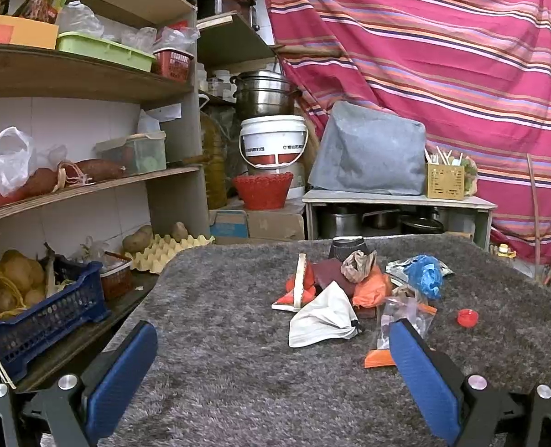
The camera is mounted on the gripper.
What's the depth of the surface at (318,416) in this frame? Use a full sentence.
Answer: The surface at (318,416) appears at a camera distance of 20.7 cm.
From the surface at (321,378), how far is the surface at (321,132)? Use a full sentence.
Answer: A straight line from the surface at (321,378) to the surface at (321,132) would be 128.2 cm long.
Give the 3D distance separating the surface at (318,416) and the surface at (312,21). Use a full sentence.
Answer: The segment joining the surface at (318,416) and the surface at (312,21) has a length of 157.0 cm.
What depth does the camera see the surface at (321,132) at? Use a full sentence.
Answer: In this image, the depth of the surface at (321,132) is roughly 136.4 cm.
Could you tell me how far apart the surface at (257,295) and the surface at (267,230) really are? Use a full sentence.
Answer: The distance of the surface at (257,295) from the surface at (267,230) is about 53.8 cm.
